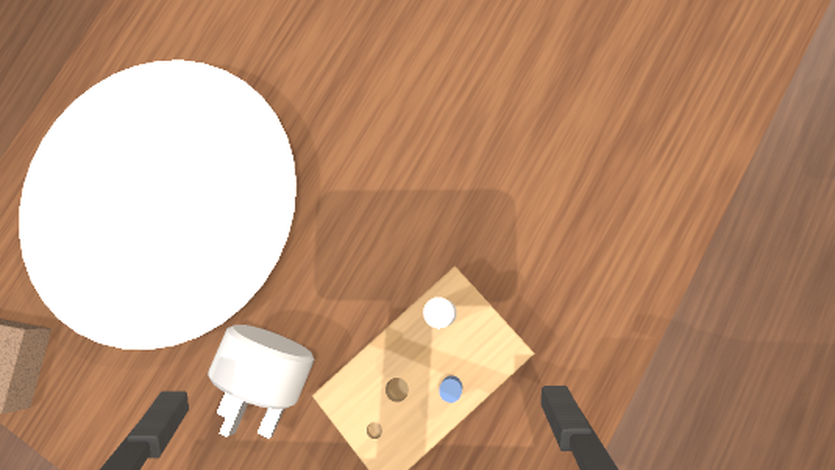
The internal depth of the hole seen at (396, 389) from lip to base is 0.9 centimetres.
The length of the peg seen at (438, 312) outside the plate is 3.1 centimetres.
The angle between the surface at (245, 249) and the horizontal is 20 deg.
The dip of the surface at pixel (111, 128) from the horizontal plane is 25 deg.
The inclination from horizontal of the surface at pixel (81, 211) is 28 deg.
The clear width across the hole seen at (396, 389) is 1.0 centimetres.
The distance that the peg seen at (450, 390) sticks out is 1.2 centimetres.
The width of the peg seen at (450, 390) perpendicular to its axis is 0.9 centimetres.
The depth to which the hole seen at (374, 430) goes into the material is 0.4 centimetres.
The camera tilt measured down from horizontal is 80 deg.
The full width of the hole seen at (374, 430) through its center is 0.7 centimetres.
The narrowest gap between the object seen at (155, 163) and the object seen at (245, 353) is 0.6 centimetres.
